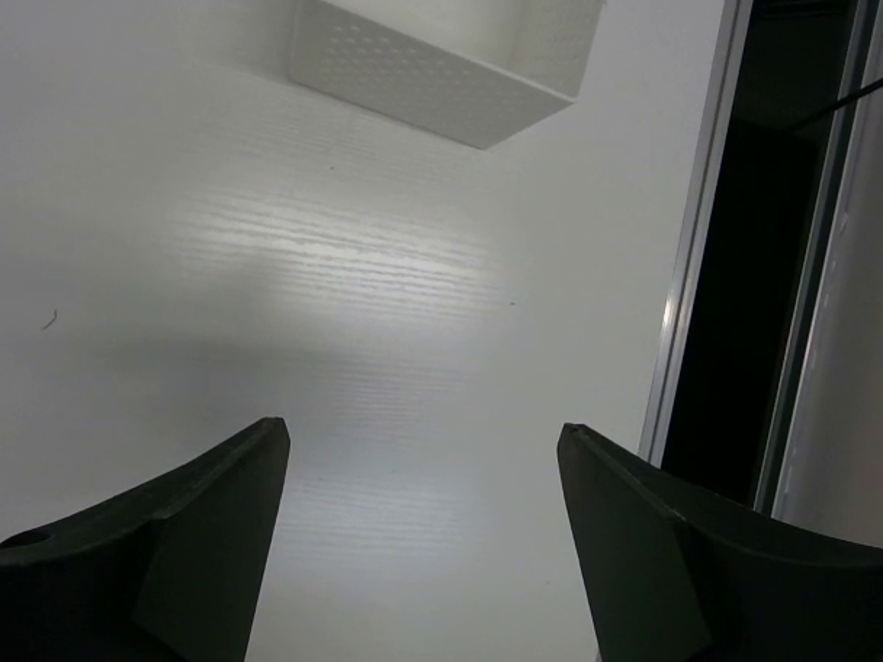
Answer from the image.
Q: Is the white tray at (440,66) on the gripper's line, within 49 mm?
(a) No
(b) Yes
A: b
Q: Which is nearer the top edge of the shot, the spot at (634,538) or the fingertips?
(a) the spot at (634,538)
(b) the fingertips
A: b
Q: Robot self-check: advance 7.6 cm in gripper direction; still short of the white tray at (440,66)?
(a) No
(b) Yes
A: b
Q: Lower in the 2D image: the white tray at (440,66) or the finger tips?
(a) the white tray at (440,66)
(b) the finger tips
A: b
